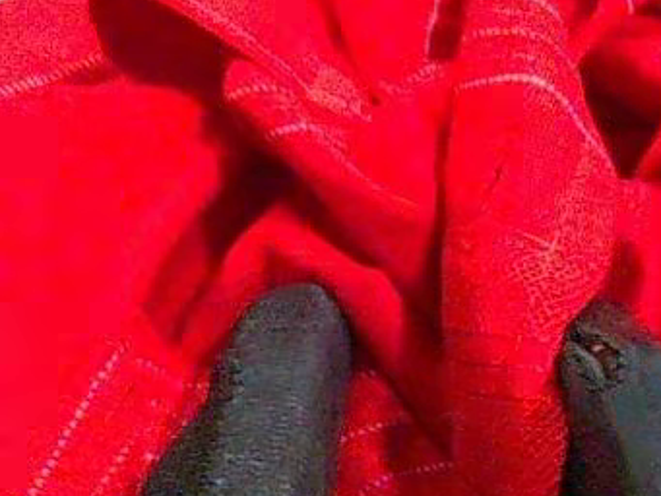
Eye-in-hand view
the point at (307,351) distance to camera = 3.2 in
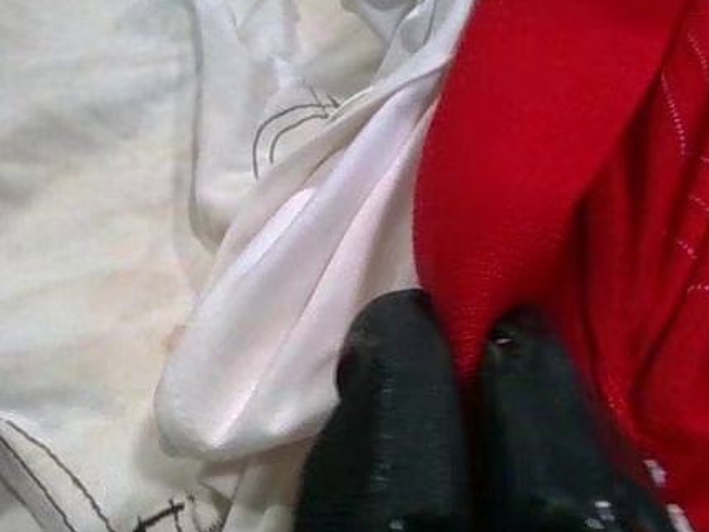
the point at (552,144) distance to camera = 3.8 in
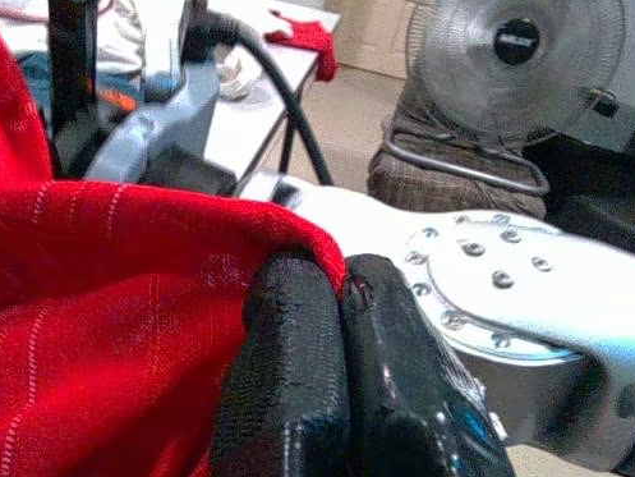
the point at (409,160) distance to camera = 38.9 in
